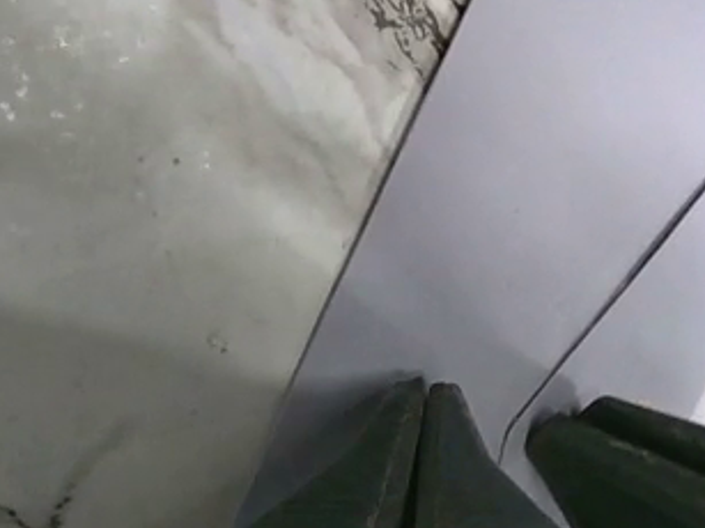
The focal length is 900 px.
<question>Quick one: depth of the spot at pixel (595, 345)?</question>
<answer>~18.0 cm</answer>
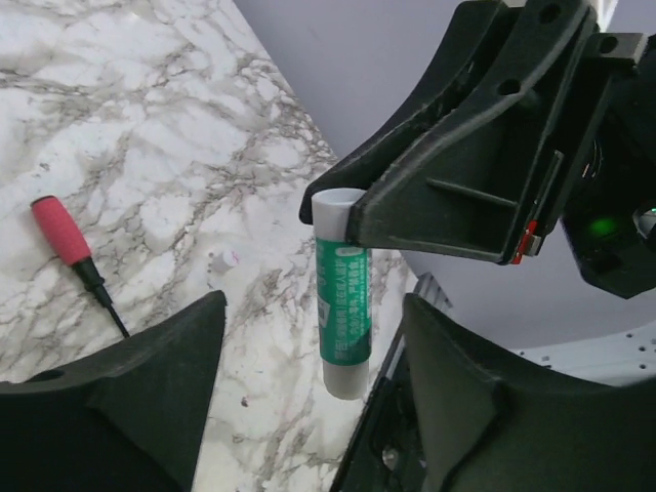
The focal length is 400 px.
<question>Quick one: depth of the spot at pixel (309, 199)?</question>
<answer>~13.2 cm</answer>
